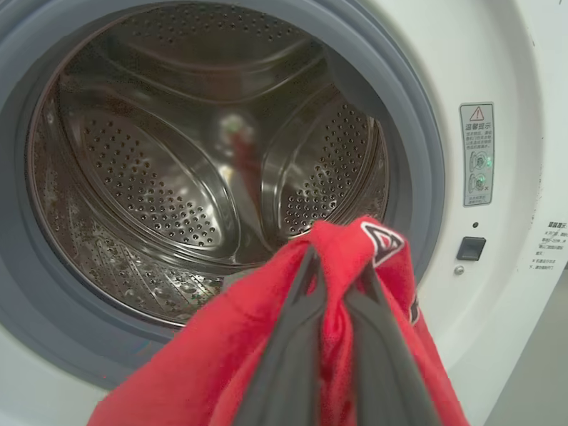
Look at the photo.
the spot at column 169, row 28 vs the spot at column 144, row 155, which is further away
spot at column 144, row 155
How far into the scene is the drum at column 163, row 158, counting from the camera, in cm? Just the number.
55.5
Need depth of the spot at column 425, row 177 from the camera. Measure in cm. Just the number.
23.6
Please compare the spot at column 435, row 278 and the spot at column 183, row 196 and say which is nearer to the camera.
spot at column 435, row 278
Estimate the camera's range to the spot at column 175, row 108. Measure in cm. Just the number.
52.6
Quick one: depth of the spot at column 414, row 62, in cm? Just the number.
20.1
